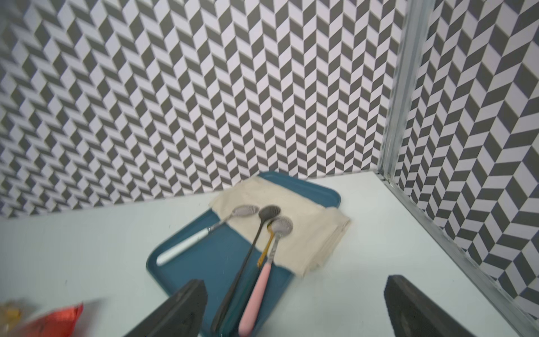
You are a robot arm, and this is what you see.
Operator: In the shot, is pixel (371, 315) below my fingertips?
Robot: yes
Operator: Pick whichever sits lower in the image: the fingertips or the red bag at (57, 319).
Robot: the red bag at (57, 319)
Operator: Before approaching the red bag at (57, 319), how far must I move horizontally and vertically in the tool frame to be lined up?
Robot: left by 27 centimeters, then down by 17 centimeters
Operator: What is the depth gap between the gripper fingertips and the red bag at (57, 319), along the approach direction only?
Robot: 7 centimeters
